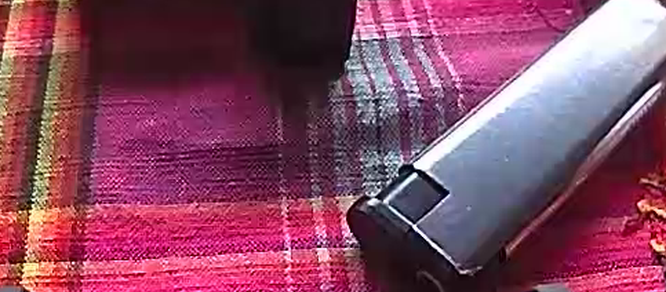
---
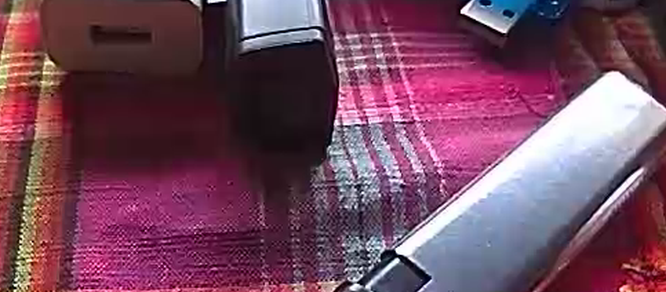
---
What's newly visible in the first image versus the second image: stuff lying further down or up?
down
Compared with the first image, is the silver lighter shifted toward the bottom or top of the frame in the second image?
bottom
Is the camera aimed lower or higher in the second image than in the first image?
higher
